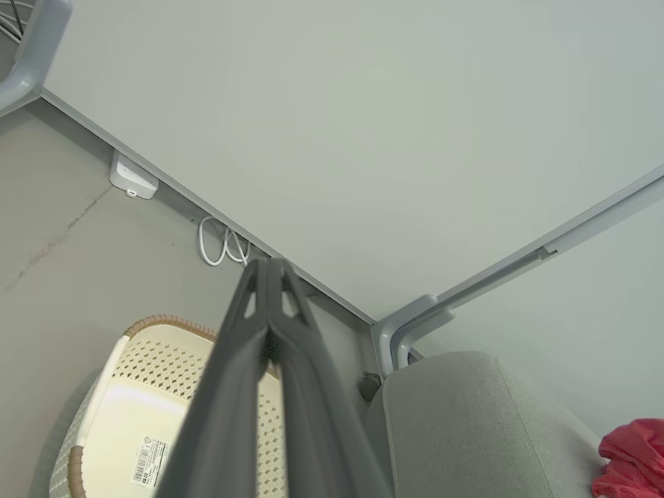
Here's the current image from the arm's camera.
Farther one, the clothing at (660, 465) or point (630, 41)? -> point (630, 41)
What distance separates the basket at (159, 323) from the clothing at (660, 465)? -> 673 mm
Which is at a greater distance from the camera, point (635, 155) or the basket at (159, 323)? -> point (635, 155)
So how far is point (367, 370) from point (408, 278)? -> 274 mm
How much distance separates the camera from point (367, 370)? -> 979 mm
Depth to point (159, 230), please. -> 705 mm
